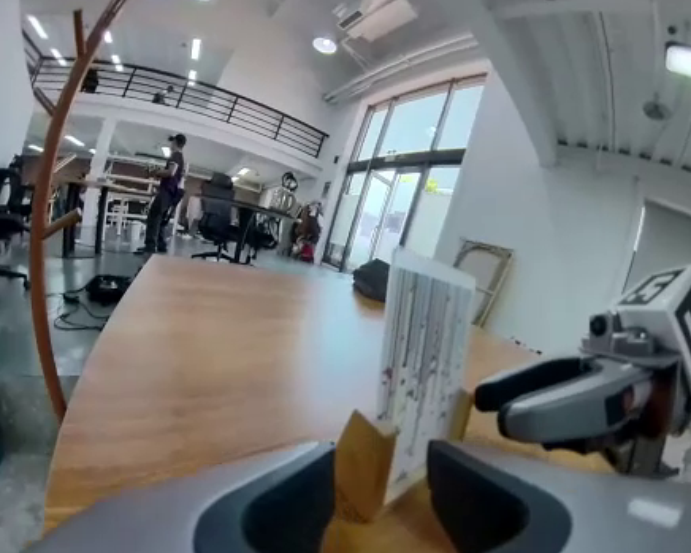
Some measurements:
Question: Does this frame include the card stand?
Answer: yes

